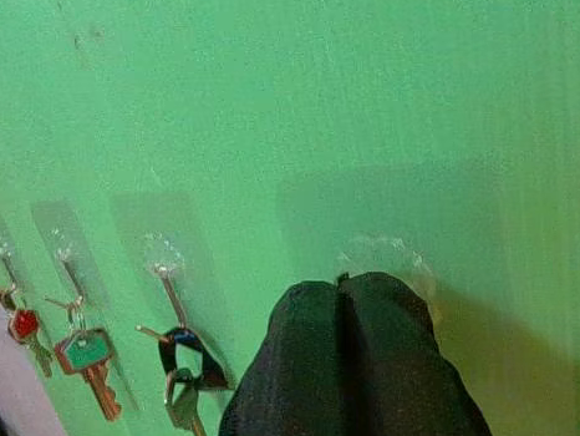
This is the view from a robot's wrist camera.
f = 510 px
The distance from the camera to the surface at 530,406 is 97 millimetres.
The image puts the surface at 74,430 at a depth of 397 millimetres.
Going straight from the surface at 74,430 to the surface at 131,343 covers 231 millimetres.
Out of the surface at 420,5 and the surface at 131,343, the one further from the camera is the surface at 131,343.
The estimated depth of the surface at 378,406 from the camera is 63 millimetres.
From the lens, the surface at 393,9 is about 87 millimetres away.
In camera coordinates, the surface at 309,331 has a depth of 76 millimetres.
